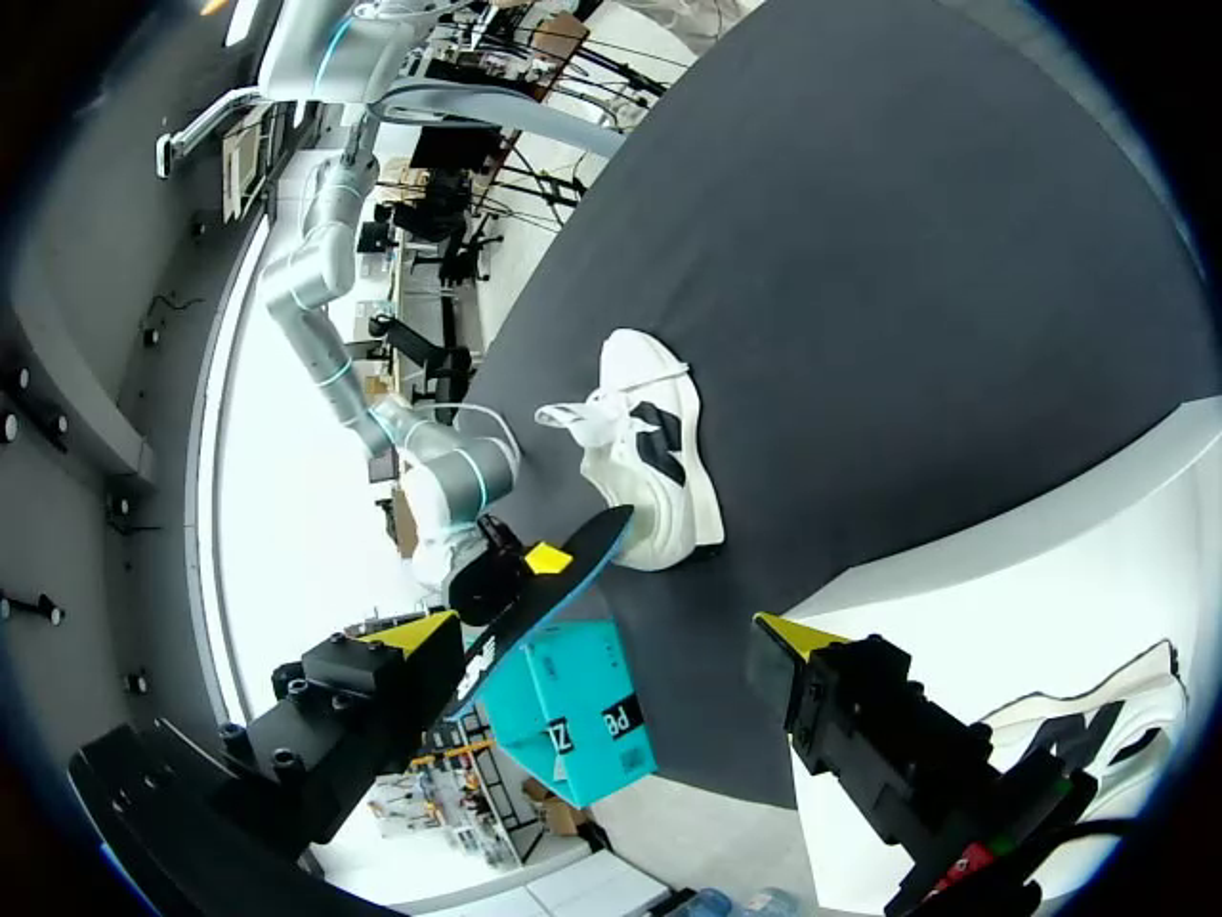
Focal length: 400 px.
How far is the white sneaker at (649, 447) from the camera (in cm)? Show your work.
Real size ~ 14.0 cm
Edges: (588, 481), (698, 420)
Size in pixels = sqrt((698 - 588)**2 + (481 - 420)**2) = 126 px
Distance = focal length * real size / size in pixels = 400 * 14.0 / 126 = 44.4 cm
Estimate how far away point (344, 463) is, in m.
2.92
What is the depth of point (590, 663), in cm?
55.9
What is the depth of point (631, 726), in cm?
54.5
